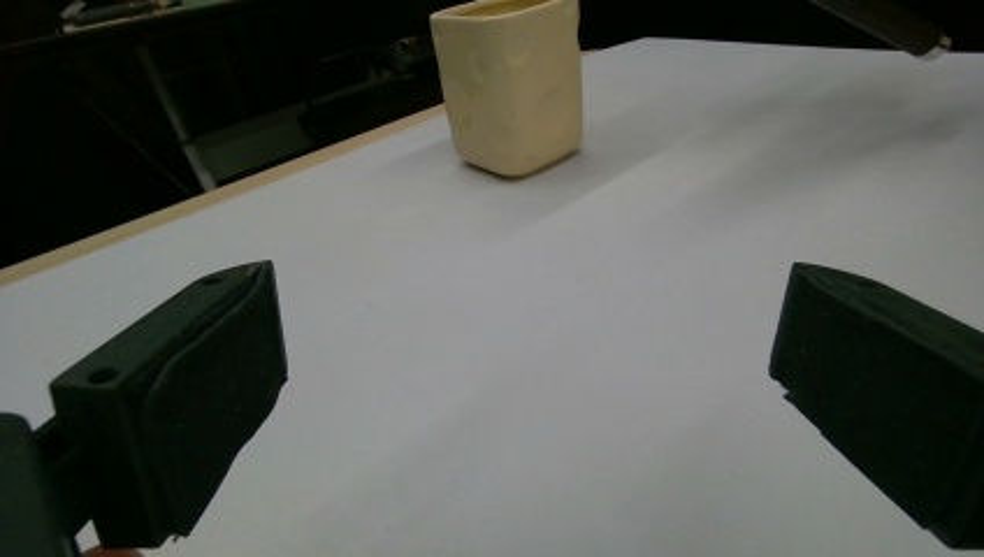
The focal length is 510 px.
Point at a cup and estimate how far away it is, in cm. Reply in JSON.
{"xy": [507, 49], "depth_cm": 31.5}
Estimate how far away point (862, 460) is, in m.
0.077
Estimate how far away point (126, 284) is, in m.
0.325
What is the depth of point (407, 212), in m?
0.353
